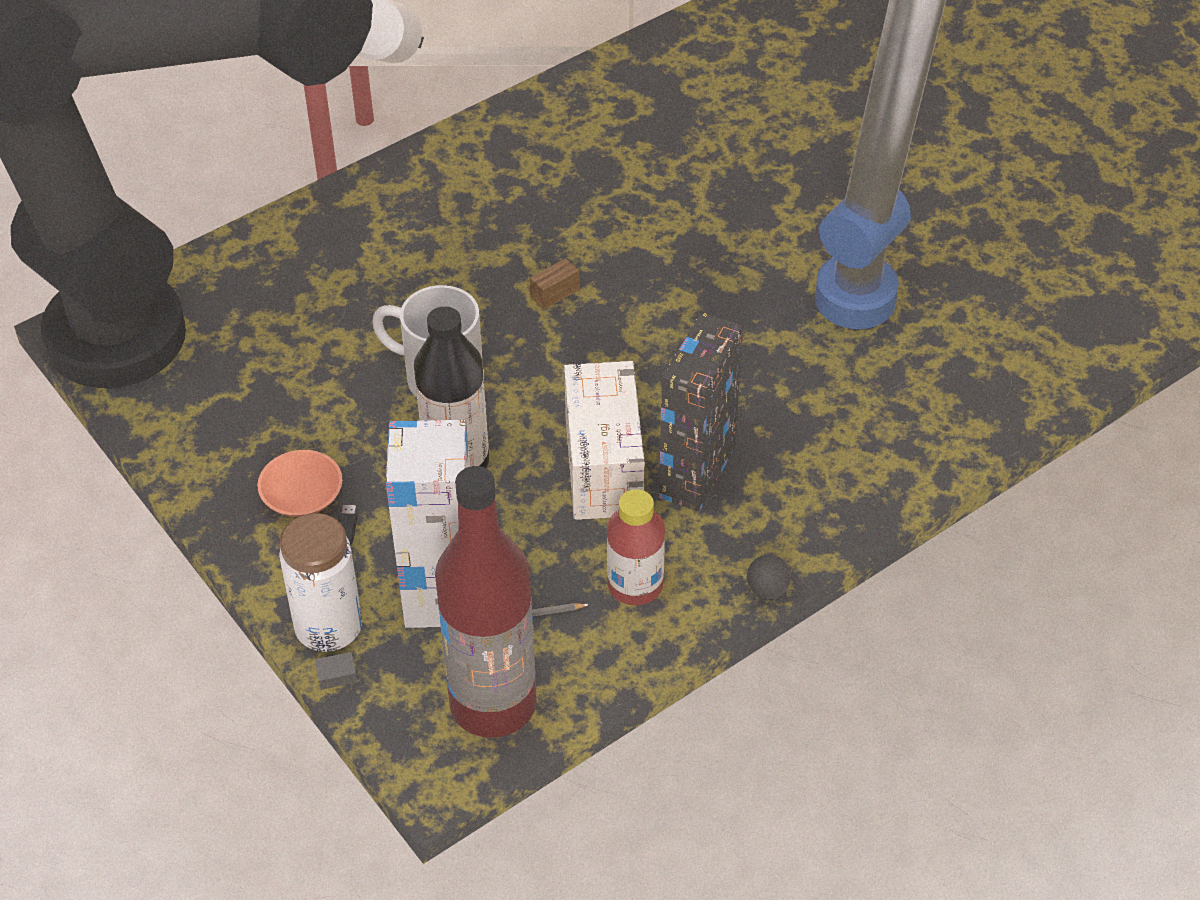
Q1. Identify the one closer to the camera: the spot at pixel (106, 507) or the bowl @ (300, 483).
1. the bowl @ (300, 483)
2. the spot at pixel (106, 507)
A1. 1. the bowl @ (300, 483)

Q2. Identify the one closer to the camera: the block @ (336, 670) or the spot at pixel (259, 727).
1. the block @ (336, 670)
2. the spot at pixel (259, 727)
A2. 1. the block @ (336, 670)

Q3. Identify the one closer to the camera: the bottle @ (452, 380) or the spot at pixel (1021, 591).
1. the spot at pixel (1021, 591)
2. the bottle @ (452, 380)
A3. 2. the bottle @ (452, 380)

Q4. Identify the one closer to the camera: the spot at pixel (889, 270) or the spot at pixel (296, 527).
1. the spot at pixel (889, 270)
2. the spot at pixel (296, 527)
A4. 2. the spot at pixel (296, 527)

